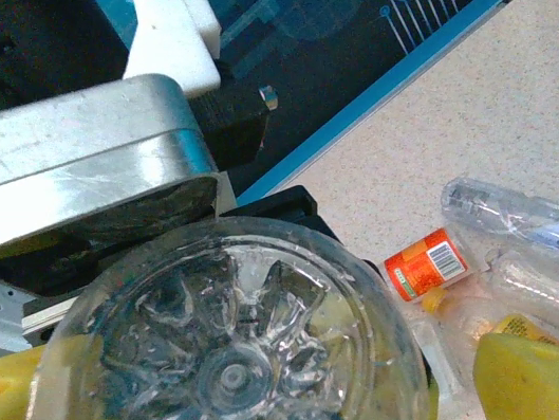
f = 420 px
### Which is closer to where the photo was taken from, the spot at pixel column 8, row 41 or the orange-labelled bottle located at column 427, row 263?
Going with the spot at pixel column 8, row 41.

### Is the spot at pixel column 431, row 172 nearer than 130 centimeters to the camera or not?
Yes

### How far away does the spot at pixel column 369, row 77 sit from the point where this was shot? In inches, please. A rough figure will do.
The camera is 29 inches from the spot at pixel column 369, row 77.

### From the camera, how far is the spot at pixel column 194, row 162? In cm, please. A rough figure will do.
I'd say 7 centimeters.

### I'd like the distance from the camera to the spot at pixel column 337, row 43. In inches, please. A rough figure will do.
It's about 27 inches away.

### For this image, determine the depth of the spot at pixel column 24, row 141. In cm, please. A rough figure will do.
Its depth is about 7 centimeters.

